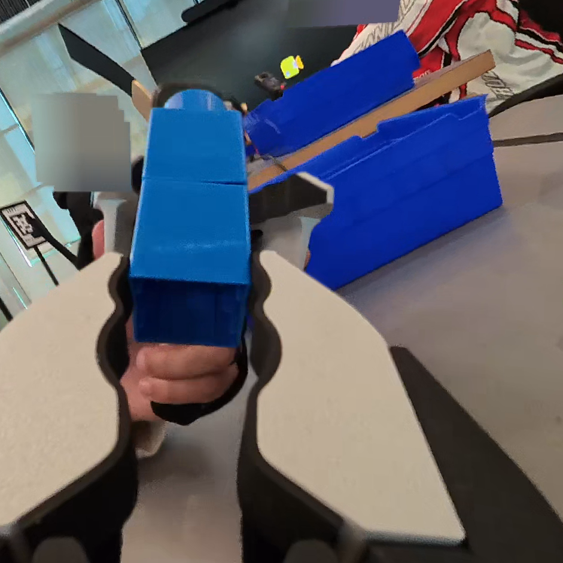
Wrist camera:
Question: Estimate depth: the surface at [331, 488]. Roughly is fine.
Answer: ~7 centimeters

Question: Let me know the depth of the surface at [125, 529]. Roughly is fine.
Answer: ~27 centimeters

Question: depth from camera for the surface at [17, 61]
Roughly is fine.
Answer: ~438 centimeters

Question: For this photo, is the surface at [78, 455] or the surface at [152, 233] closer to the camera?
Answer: The surface at [78, 455]

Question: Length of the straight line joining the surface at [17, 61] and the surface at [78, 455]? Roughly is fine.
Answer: ~551 centimeters

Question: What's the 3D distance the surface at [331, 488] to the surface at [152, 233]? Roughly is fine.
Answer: ~8 centimeters

